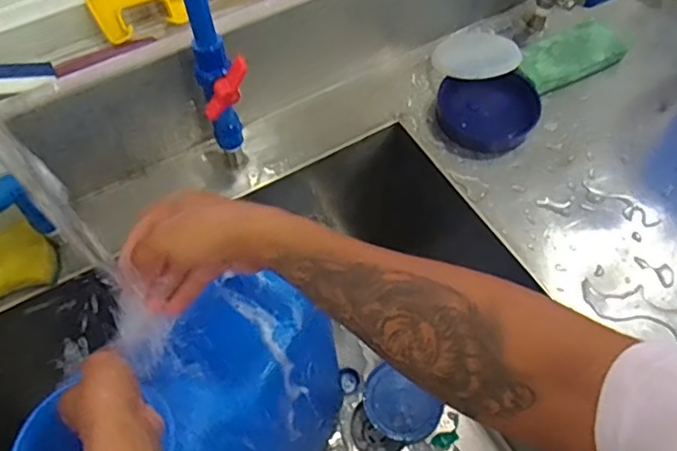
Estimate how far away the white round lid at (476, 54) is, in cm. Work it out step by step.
Edge pixels: (431, 55), (522, 55)
True span ≈ 11.6 cm
Span in pixels = 522 - 431 = 91 px
Focal length ≈ 590 px
Distance from the camera = focal length · true span / span in pixels = 590 · 11.6 / 91 = 75.2 cm
